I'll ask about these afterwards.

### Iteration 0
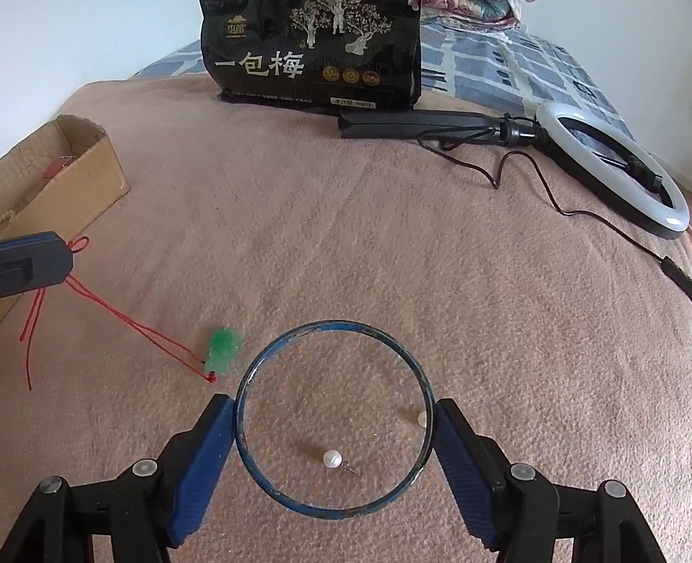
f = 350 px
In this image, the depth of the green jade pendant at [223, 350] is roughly eighteen centimetres.
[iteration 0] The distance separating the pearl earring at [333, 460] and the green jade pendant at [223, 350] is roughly nine centimetres.

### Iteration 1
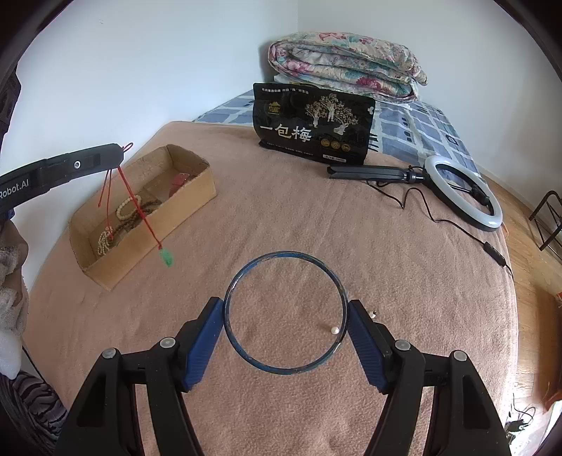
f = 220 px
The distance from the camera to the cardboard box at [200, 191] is thirty-two centimetres.
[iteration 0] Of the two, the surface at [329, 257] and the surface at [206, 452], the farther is the surface at [329, 257].

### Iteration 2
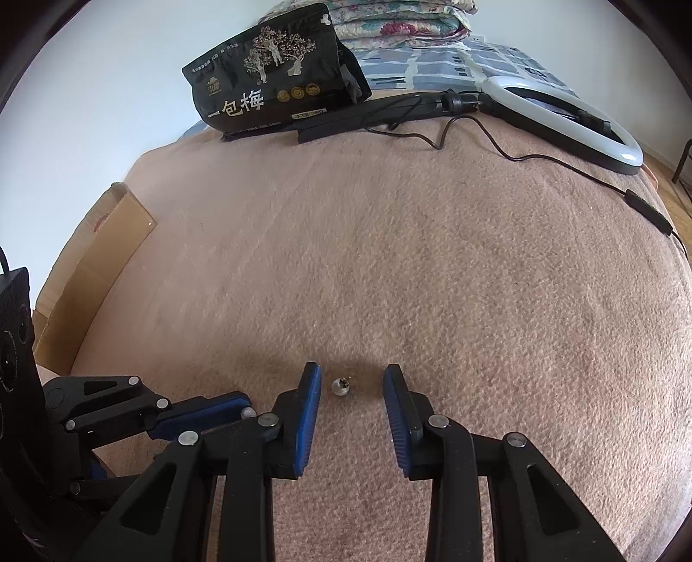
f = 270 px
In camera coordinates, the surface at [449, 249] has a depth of fifteen centimetres.
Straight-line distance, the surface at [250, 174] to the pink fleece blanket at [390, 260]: nineteen centimetres.
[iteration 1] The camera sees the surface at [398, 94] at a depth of seventy-one centimetres.

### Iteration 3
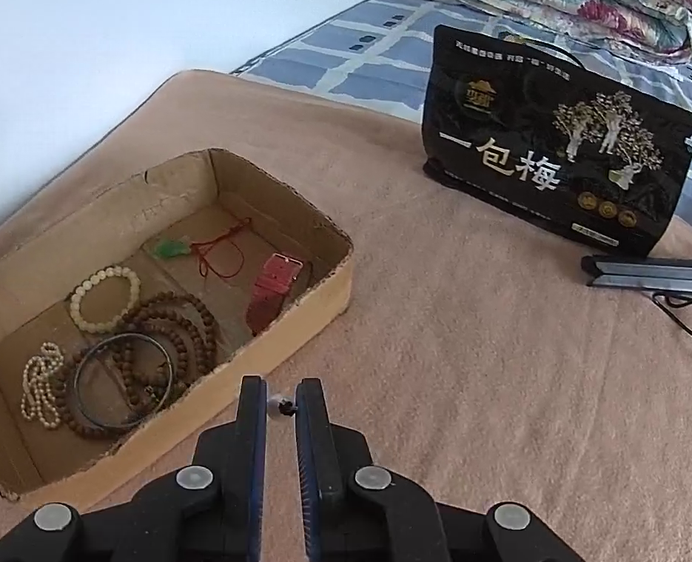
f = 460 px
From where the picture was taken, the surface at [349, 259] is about twenty-eight centimetres away.
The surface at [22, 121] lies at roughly thirty-six centimetres from the camera.
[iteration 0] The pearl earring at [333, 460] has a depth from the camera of fifteen centimetres.
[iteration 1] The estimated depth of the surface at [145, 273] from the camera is twenty-seven centimetres.
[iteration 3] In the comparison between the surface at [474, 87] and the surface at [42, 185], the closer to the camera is the surface at [474, 87].
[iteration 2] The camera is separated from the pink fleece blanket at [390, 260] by sixteen centimetres.
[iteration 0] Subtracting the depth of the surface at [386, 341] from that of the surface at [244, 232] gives eleven centimetres.
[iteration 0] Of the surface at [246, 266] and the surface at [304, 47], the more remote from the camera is the surface at [304, 47].
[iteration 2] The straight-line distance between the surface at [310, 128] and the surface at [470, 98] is nineteen centimetres.
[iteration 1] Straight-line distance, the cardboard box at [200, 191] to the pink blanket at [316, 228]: nineteen centimetres.
